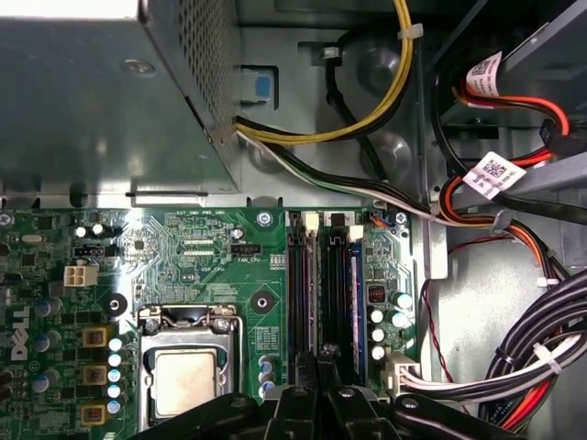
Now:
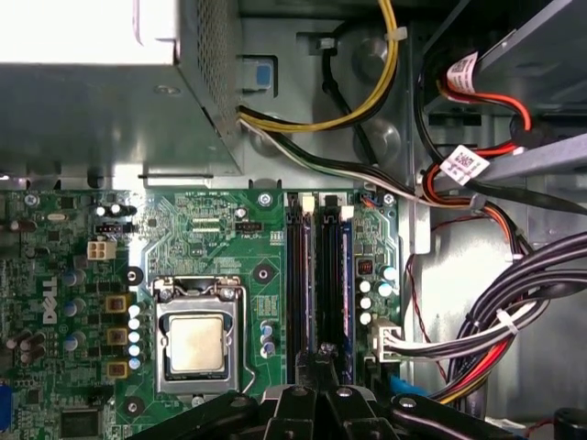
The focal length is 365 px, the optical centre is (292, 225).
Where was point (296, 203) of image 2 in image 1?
[299, 222]
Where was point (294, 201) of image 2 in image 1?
[297, 220]
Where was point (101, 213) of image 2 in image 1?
[81, 234]
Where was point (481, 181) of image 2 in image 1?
[511, 195]
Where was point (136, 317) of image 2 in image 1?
[117, 352]
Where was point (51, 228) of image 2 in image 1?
[26, 251]
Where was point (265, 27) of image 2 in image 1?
[265, 37]
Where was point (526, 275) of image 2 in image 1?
[565, 304]
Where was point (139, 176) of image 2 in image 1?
[127, 194]
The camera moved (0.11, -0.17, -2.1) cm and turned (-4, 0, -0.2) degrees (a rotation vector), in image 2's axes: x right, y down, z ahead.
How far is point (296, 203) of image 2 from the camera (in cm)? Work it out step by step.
Same point in image 1: (299, 222)
Lens distortion: small
Without the rotation = (299, 222) rotated by (4, 0, 0.2) degrees = (299, 196)
Shift in y = 196 − 203 = -7 px, too small to triangulate
Estimated depth ≈ 21.1 cm
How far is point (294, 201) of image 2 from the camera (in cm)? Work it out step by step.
Same point in image 1: (297, 220)
Lens distortion: small
Without the rotation = (297, 220) rotated by (4, 0, 0.2) degrees = (297, 194)
Shift in y = 194 − 201 = -7 px, too small to triangulate
Estimated depth ≈ 20.9 cm
